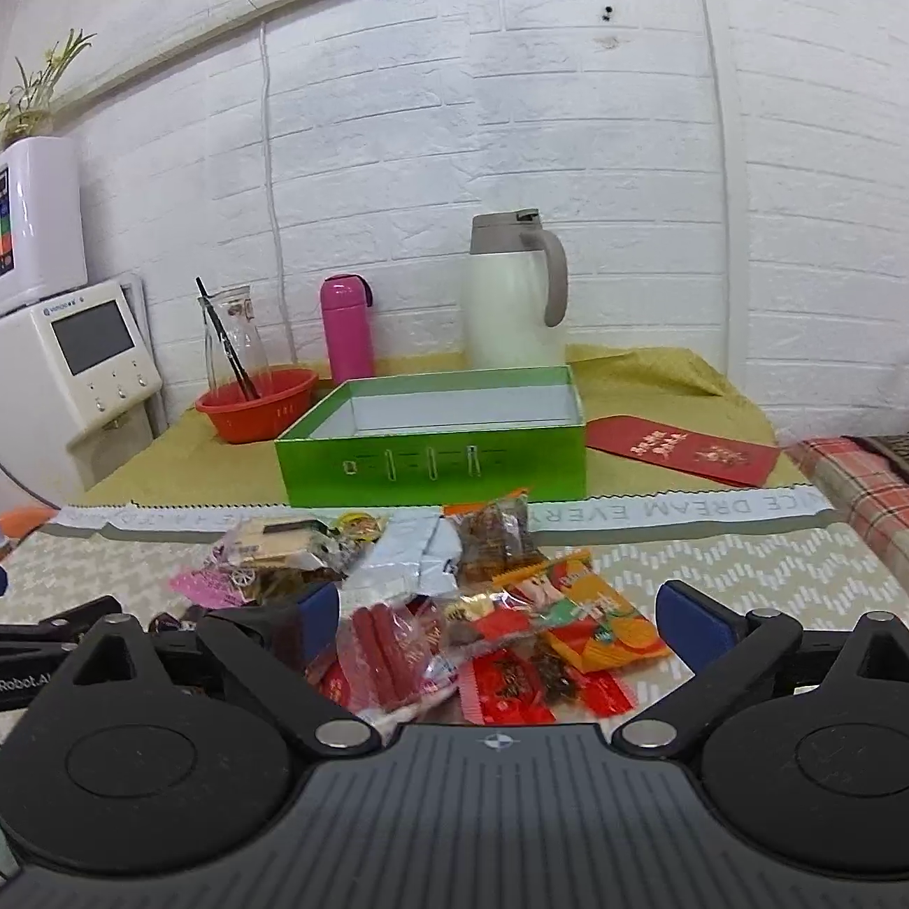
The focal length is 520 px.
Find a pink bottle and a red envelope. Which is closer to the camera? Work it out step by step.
Pink bottle: at (348, 329), depth: about 65.3 cm
Red envelope: at (687, 448), depth: about 51.6 cm
Compare the depths: 51.6 < 65.3
Closer to the camera: red envelope
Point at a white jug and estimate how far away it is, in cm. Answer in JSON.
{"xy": [516, 301], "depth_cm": 59.3}
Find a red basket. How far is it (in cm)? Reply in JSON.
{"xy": [257, 413], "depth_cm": 61.4}
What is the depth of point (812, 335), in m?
0.686
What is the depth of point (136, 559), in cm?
38.5
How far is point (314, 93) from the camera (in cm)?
59.3
